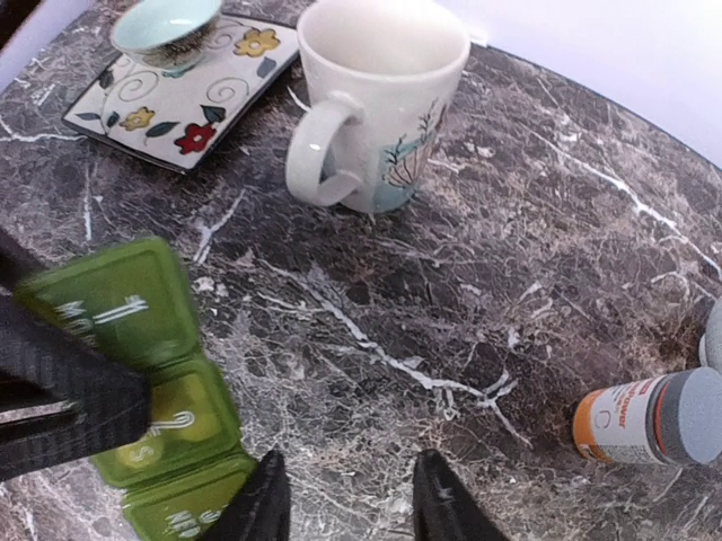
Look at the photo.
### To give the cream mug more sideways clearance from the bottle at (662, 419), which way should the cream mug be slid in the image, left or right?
Left

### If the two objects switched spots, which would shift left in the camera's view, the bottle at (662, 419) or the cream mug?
The bottle

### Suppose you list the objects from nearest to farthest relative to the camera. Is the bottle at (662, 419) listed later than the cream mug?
No

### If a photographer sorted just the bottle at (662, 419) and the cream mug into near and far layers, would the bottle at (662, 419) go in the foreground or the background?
The foreground

